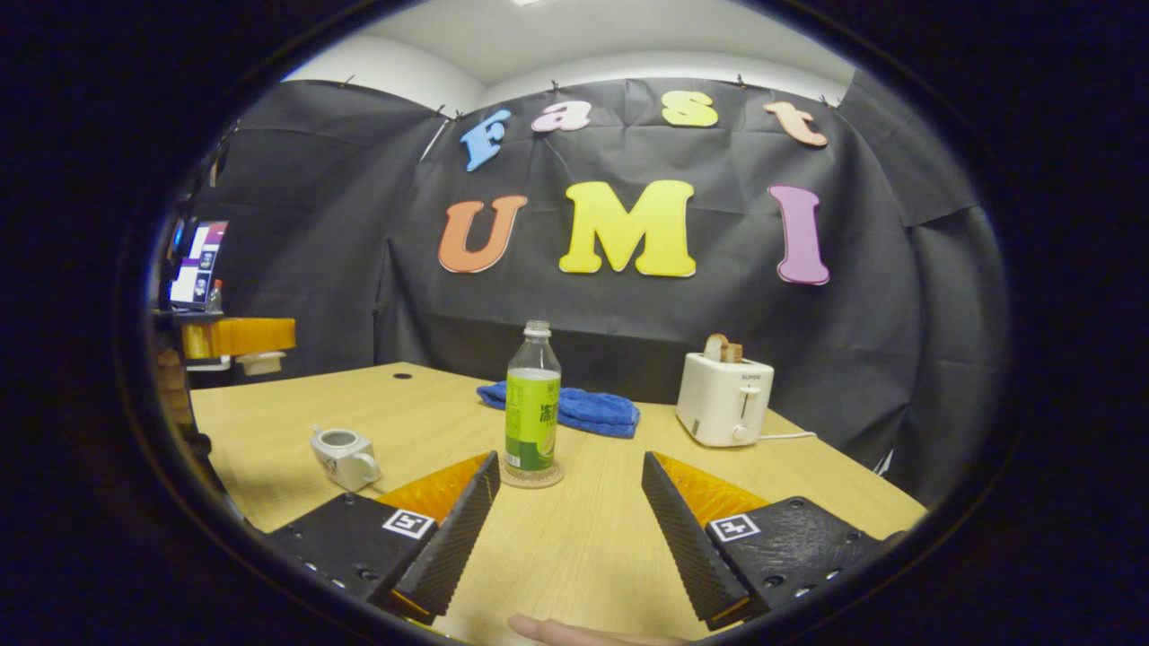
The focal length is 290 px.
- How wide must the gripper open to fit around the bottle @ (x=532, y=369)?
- 2.2 inches
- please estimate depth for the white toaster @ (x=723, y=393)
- 15.9 inches
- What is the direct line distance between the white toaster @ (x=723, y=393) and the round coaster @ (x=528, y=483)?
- 12.8 inches
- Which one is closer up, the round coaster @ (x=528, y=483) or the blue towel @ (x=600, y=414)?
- The round coaster
